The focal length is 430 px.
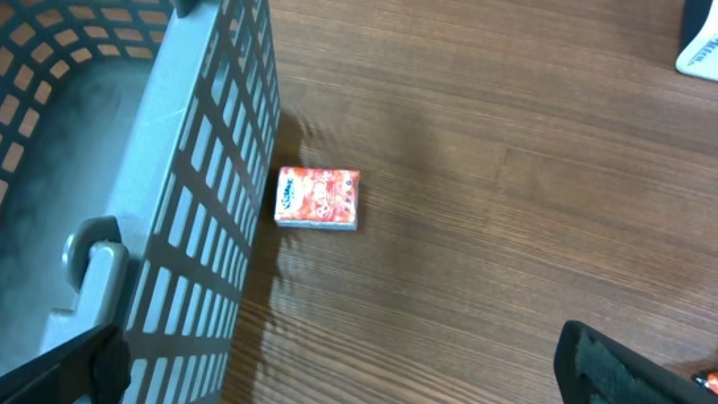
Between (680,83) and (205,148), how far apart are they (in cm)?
49.0

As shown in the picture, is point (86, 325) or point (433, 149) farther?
point (433, 149)

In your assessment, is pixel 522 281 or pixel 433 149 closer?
pixel 522 281

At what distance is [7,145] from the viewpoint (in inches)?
14.33

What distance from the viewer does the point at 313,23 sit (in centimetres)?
48.6

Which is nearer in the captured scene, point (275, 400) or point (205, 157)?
point (205, 157)

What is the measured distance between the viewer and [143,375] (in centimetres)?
16.3

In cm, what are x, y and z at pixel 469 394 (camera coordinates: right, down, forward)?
(9.0, 15.7, 35.4)

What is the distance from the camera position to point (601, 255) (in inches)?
15.42

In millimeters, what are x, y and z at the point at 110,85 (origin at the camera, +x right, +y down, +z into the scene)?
(-252, -118, 418)

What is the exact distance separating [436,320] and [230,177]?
0.22 m

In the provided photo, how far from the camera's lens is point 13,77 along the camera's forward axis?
36.3cm

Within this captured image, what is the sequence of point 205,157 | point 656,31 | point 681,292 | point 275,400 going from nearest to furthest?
point 205,157 < point 275,400 < point 681,292 < point 656,31

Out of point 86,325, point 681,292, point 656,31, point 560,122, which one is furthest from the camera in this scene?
point 656,31

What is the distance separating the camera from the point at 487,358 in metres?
0.36

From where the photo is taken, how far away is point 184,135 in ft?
0.44

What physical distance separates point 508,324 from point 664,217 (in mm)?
182

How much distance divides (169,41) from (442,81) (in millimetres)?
358

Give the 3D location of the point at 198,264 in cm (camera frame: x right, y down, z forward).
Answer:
(-8.2, 3.2, 21.4)

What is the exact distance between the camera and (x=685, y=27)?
45.3 centimetres

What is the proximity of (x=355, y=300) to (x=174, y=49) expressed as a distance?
28.2 cm

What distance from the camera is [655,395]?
2.67 inches
